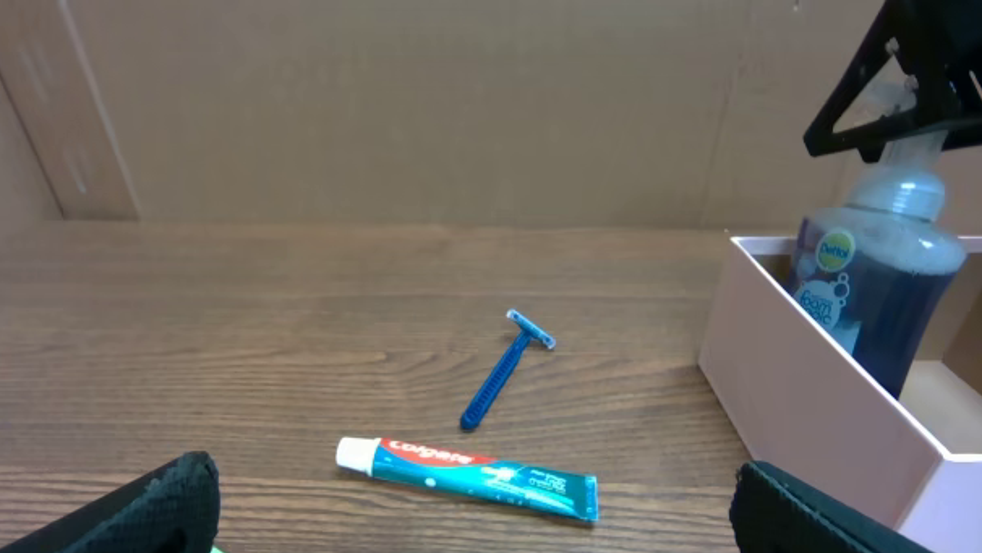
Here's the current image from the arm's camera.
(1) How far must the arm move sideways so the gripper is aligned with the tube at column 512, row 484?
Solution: 1.7 centimetres right
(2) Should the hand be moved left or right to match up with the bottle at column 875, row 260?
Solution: right
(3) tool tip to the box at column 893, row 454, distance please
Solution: about 19.6 centimetres
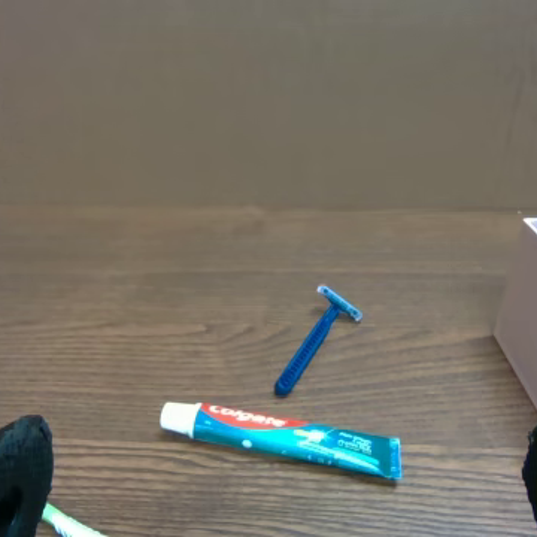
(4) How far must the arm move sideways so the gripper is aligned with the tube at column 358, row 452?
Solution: 3.8 centimetres right
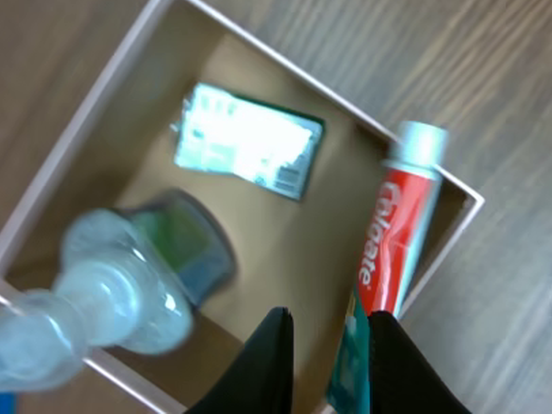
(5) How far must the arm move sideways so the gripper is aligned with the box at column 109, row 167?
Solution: 13.9 centimetres left
